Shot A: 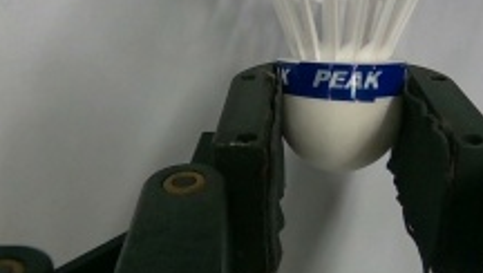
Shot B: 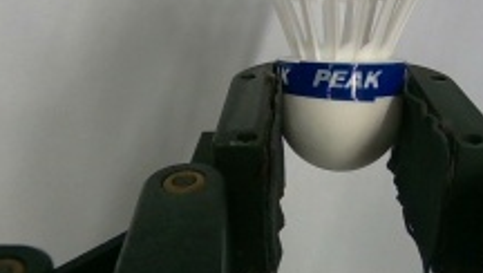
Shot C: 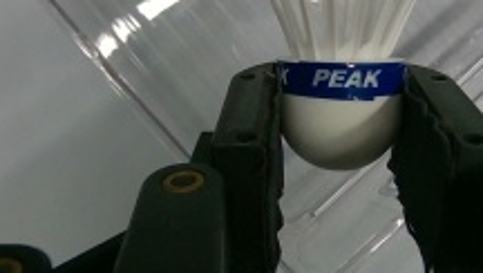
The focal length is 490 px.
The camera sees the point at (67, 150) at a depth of 0.196 metres.
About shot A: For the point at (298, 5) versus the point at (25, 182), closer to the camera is the point at (298, 5).
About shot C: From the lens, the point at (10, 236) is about 0.196 metres away.
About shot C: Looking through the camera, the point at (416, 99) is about 0.086 metres away.
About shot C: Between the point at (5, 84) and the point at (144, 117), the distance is 0.055 metres.
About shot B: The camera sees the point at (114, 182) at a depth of 0.186 metres.
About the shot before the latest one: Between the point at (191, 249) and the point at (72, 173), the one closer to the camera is the point at (191, 249).
